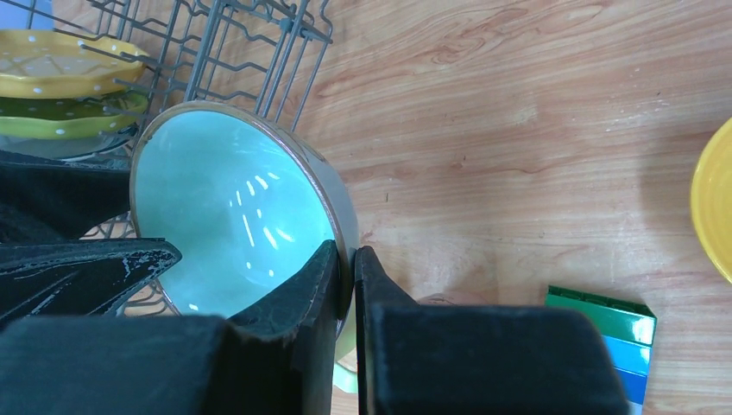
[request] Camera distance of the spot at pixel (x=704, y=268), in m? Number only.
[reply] 0.243
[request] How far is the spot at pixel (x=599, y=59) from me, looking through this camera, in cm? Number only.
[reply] 27.0
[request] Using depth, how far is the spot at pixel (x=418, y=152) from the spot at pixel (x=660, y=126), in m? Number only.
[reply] 0.177
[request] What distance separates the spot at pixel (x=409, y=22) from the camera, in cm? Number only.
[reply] 34.1
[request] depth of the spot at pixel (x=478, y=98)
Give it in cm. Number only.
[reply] 31.2
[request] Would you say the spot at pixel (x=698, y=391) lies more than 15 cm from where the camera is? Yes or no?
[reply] Yes.
